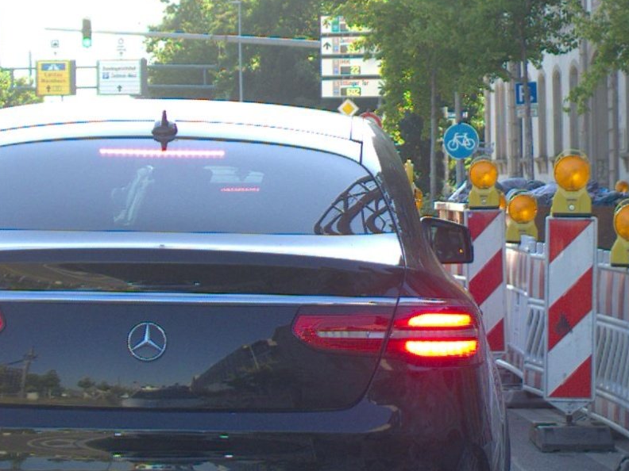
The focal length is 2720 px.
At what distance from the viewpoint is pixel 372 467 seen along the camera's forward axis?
7.00 m

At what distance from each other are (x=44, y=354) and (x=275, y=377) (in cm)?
61

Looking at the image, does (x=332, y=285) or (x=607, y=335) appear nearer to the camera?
(x=332, y=285)

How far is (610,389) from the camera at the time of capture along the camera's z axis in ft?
50.6

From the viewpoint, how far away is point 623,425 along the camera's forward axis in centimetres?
1552

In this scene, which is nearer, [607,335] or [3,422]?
[3,422]

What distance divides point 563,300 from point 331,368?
1073 cm

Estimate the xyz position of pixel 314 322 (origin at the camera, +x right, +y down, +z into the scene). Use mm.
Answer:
(1, 222, 6979)

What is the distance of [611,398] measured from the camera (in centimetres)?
1542

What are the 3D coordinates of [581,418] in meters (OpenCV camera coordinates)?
(1.71, 1.16, 17.40)

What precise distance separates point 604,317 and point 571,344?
9.6 inches

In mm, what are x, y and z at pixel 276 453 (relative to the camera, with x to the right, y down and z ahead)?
(-98, 562, 7045)

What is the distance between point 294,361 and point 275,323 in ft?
0.36

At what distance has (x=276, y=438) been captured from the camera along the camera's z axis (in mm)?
7021

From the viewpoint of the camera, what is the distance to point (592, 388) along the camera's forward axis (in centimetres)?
1541

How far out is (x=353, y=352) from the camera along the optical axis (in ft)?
23.2

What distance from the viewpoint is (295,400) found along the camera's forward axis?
705 centimetres

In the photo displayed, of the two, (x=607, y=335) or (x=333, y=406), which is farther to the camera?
(x=607, y=335)

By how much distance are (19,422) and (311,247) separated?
35.5 inches

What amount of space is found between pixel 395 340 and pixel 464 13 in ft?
120

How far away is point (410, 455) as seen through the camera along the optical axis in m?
7.02
